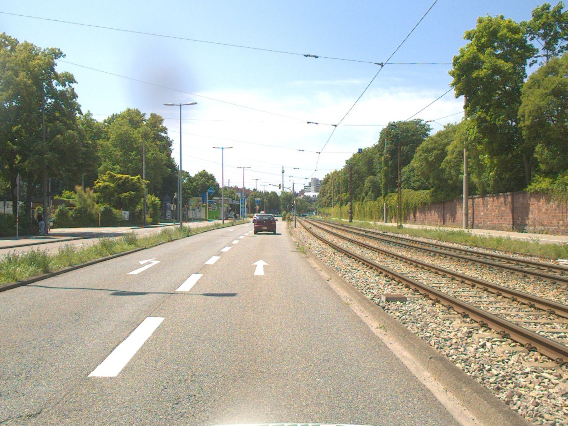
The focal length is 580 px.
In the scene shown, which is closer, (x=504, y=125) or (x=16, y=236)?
(x=16, y=236)

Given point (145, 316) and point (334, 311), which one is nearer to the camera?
point (145, 316)

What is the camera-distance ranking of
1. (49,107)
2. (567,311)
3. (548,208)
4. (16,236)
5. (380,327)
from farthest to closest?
(49,107)
(16,236)
(548,208)
(567,311)
(380,327)

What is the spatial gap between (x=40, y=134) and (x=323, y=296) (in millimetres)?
44505

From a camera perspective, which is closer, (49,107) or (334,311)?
(334,311)

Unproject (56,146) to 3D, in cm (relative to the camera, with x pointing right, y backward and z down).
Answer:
(-1683, -4238, -471)

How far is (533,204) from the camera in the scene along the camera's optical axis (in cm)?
3334

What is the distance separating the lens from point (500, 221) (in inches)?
1503

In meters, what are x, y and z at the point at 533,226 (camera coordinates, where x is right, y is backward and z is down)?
(14.23, -33.31, 0.71)

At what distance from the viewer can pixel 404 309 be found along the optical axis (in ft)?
27.8

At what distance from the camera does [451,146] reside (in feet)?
154

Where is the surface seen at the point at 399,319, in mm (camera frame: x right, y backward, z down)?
(1499, -7572, 1318)

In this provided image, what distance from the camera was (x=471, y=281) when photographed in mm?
12269

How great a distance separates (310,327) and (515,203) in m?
31.5

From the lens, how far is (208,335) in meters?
7.00

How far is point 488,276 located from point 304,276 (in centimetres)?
423

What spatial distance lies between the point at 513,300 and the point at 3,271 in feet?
33.4

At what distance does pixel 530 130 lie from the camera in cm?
3188

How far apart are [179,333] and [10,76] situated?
4052cm

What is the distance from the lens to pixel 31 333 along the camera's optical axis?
22.6ft

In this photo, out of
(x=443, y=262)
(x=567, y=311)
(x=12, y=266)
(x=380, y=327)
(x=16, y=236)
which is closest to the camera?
(x=380, y=327)

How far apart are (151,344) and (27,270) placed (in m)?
7.53

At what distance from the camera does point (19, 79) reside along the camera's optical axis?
4185 cm
